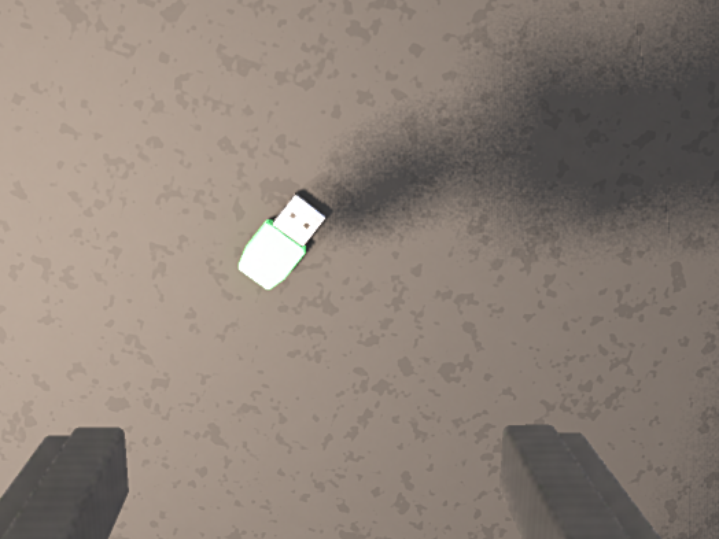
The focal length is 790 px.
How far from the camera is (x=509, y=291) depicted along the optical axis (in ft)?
0.866

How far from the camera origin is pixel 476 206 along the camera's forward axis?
0.255 metres

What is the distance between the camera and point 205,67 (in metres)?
0.235

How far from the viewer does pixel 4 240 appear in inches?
9.59

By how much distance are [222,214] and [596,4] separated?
130 millimetres

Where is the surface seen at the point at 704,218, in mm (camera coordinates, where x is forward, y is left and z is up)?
(263, -112, 17)

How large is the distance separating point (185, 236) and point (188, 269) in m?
0.011

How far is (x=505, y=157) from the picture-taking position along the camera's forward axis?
251mm

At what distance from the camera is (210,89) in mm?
237

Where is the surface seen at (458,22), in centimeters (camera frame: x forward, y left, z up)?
(23.8, -3.0, 7.4)

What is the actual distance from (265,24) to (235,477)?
0.154m

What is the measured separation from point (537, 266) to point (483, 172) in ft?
0.122

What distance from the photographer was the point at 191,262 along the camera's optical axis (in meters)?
0.251

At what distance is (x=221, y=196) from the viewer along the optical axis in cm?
24.6
